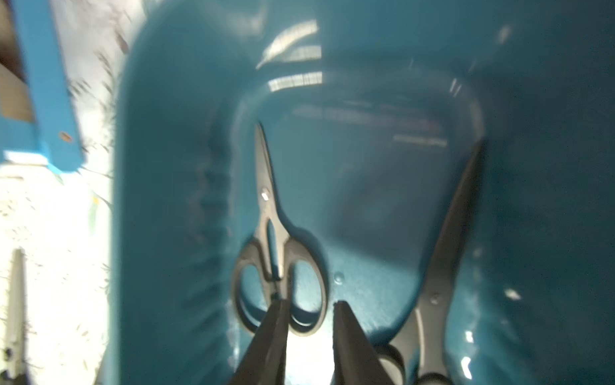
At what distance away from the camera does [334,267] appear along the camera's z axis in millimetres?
137

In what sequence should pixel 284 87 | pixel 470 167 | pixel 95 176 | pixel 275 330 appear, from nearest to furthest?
pixel 275 330 < pixel 470 167 < pixel 284 87 < pixel 95 176

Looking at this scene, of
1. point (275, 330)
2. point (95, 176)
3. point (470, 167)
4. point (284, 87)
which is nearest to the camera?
point (275, 330)

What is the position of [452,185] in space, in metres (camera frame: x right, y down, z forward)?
(0.077, -0.003, 0.118)

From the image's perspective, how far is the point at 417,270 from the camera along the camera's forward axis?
0.126 metres

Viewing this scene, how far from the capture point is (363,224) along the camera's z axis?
13.1 centimetres

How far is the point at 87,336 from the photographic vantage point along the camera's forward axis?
190mm

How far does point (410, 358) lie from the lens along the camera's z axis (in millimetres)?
127

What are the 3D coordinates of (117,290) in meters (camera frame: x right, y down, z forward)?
(-0.095, 0.046, 0.113)

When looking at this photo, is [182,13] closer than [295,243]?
Yes

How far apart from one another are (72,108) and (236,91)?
0.151 m

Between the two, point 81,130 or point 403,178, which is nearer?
point 403,178

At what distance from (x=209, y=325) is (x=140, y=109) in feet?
0.429

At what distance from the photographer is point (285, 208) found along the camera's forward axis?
0.141 metres

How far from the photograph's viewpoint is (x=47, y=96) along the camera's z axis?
166 millimetres

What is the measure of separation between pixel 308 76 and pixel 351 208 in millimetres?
77

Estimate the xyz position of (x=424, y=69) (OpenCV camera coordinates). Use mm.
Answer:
(59, -57, 111)

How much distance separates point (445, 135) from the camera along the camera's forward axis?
0.116 m

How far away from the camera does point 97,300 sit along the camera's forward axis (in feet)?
0.604

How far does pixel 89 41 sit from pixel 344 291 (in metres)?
0.263

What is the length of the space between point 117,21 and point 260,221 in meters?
0.185

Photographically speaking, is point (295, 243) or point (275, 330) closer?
point (275, 330)
